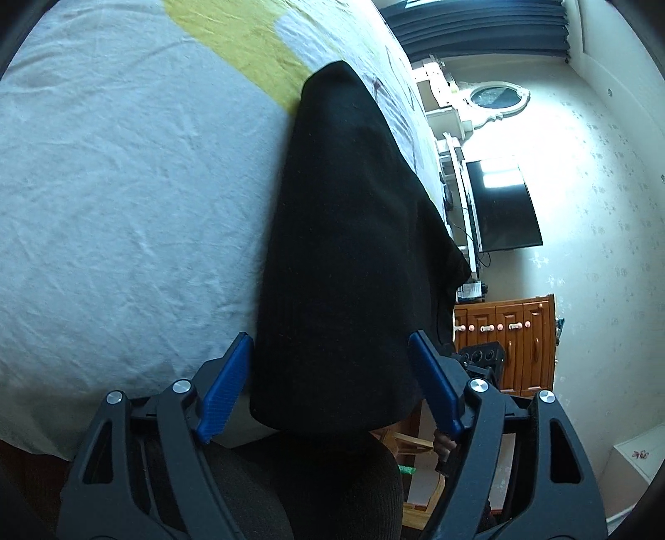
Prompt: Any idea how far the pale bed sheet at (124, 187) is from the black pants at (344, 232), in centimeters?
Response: 11 cm

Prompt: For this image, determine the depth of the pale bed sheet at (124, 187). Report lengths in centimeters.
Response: 7 cm

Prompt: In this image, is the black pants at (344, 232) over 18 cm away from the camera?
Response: nope

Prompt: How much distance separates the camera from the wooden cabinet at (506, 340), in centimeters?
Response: 129 cm

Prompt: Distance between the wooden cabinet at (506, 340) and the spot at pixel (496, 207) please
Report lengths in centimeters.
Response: 103 cm

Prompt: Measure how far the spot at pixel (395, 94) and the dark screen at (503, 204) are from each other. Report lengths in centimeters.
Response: 164 cm

